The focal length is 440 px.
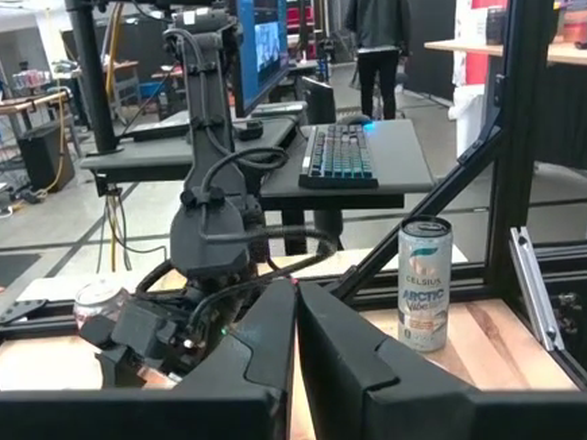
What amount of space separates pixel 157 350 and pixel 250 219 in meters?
0.15

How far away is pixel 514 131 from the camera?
1.751ft

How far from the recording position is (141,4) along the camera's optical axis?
1.00 metres

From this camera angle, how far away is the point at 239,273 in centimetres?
39.0

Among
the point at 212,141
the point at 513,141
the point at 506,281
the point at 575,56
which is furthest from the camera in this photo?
the point at 575,56

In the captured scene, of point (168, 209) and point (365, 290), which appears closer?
point (365, 290)

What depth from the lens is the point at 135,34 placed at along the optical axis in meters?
4.74

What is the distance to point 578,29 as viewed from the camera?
2091mm

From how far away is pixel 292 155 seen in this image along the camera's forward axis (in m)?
1.10

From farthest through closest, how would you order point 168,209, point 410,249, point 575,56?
point 168,209, point 575,56, point 410,249

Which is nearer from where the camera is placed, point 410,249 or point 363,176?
point 410,249

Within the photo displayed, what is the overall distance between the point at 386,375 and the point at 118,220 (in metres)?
1.25

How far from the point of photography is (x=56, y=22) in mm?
4310

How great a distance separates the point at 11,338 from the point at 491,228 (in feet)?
2.29

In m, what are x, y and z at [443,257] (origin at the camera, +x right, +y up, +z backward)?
(0.161, -0.040, -0.490)

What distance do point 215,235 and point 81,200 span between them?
381.2 cm

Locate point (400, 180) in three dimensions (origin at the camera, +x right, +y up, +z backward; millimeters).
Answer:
(213, 80, -906)

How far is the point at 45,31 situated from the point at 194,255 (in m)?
5.05

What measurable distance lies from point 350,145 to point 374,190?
25.1 centimetres

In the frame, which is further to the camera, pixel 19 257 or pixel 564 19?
pixel 19 257

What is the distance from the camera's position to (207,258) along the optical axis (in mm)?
341

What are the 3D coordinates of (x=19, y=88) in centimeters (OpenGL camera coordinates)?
(-272.8, 131.3, -410.6)

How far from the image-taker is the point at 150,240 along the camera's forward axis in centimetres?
278.1
